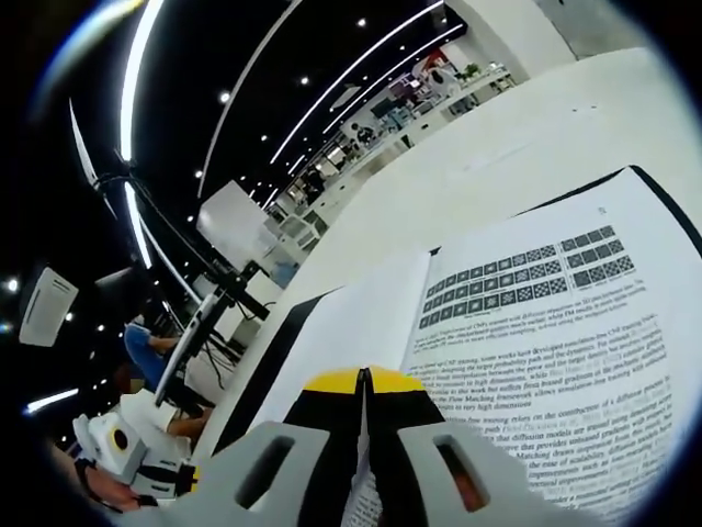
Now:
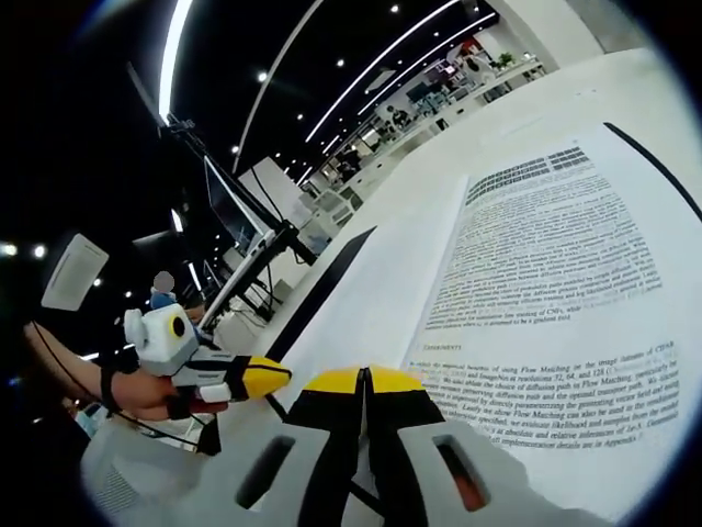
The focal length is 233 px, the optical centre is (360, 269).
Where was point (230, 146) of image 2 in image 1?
[194, 171]
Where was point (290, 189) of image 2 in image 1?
[254, 215]
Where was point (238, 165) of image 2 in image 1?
[203, 190]
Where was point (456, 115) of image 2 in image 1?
[421, 131]
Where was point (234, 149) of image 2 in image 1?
[197, 174]
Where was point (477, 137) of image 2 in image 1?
[445, 169]
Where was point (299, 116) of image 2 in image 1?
[264, 137]
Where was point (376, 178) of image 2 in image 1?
[339, 200]
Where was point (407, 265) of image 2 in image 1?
hidden
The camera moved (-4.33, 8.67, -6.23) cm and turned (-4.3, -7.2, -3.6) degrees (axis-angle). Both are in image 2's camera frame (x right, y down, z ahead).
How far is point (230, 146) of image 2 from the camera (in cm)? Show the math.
Match in image 1: (194, 171)
Lens distortion: too large to triangulate
Depth by eye ≈ 326.7 cm
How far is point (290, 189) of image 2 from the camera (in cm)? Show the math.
Match in image 1: (254, 215)
Lens distortion: too large to triangulate
Depth by eye ≈ 443.1 cm
